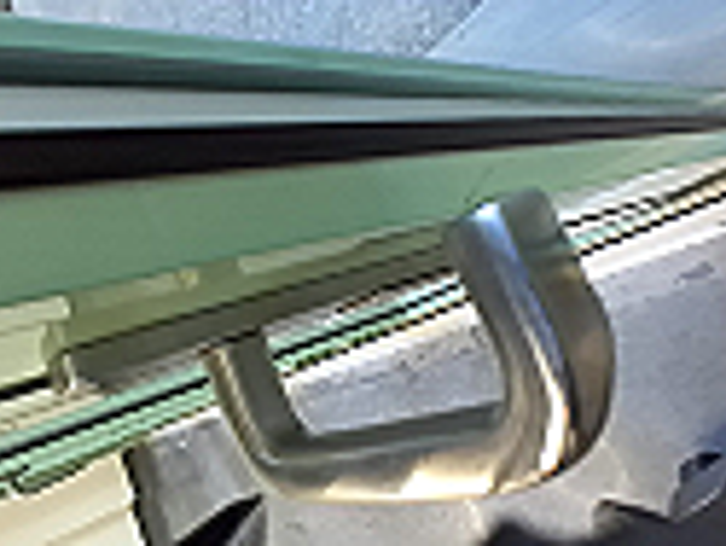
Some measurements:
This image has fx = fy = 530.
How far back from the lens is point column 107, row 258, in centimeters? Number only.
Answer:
11.4
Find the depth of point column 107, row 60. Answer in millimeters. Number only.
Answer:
113
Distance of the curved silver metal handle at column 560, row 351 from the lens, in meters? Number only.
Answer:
0.103
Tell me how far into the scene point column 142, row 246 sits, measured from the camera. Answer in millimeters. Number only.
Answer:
117
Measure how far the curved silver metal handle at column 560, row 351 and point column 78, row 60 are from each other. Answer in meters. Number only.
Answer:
0.118
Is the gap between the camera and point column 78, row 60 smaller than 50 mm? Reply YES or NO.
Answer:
NO
